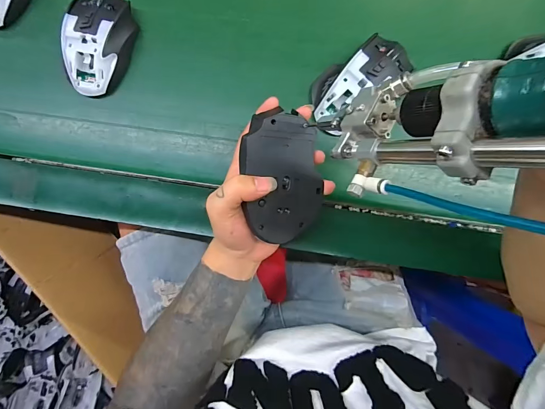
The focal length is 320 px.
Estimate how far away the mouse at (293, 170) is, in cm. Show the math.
Opposite edges: (276, 107), (286, 243)
Actual size ≈ 12.7 cm
Size in the image = √((286 − 276)² + (243 − 107)²) = 136 px
Depth = focal length × actual size ÷ size in the image = 320 × 12.7 ÷ 136 = 29.9 cm
